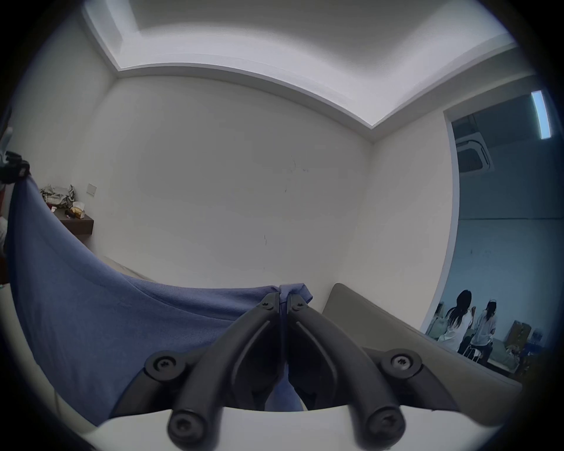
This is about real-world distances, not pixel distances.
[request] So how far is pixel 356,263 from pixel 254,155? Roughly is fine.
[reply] 45 in.
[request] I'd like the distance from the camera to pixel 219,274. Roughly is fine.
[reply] 45 in.
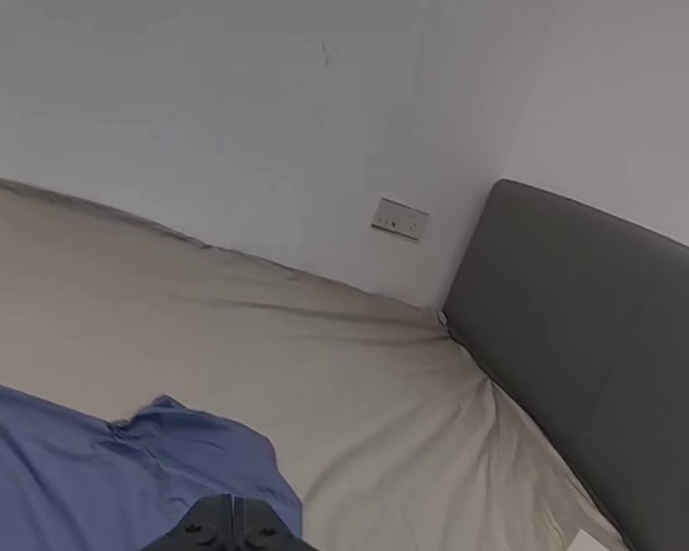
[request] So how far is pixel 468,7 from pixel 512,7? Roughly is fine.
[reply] 7 in.
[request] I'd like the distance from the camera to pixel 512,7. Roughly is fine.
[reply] 55 in.
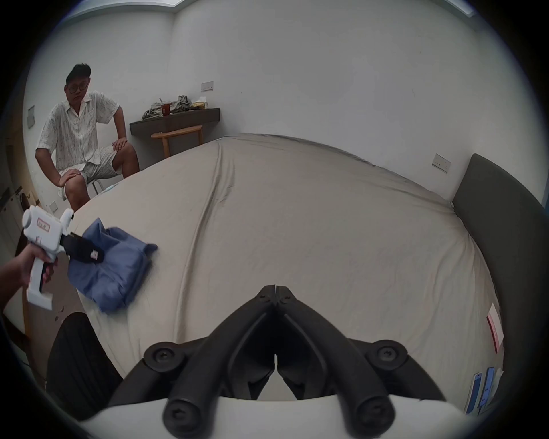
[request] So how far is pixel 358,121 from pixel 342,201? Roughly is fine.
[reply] 33 in.
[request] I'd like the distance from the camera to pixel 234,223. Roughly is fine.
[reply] 17 in.
